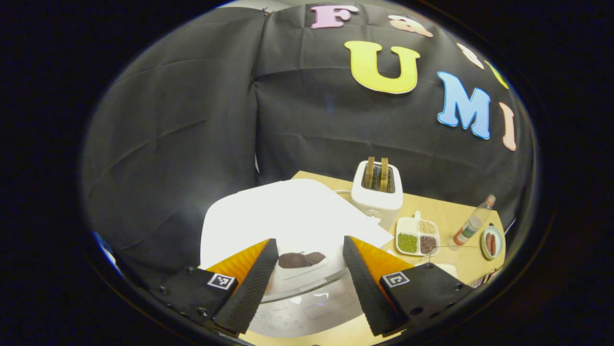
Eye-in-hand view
[request] Which is closer to where the photo was taken from, the spot at (322, 93) or the spot at (337, 155)? Reply in plain English.
[reply] The spot at (322, 93) sits closer.
[request] Camera-to-spot at (196, 158) range (centimetres)? Round it. Reply in plain English.
[reply] Roughly 58 centimetres from the viewpoint.
[request] Is the spot at (272, 177) farther from the camera than the spot at (184, 179)? True or false?
[reply] True.
[request] How far is it from the spot at (347, 180) over to the spot at (337, 155) (centimetres)? Round it. Reply in plain English.
[reply] Estimated: 16 centimetres.
[request] How much distance separates the camera from the spot at (347, 180) (centimetres)? Round it. Reply in plain English.
[reply] The camera is 80 centimetres from the spot at (347, 180).
